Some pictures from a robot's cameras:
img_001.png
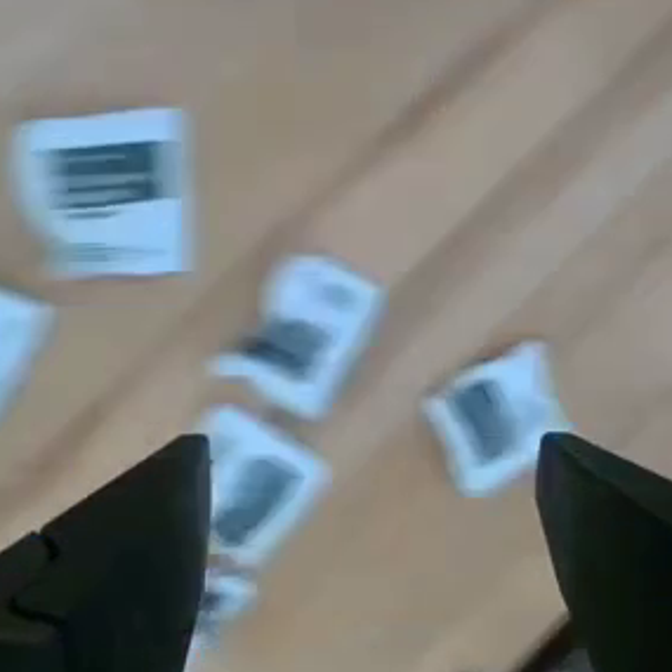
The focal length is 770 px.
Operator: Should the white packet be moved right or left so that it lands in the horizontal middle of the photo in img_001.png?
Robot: right
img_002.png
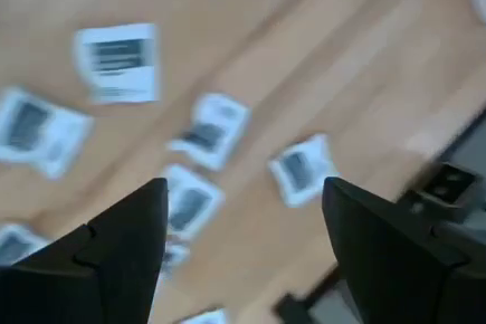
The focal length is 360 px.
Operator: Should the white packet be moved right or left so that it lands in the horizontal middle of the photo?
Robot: right
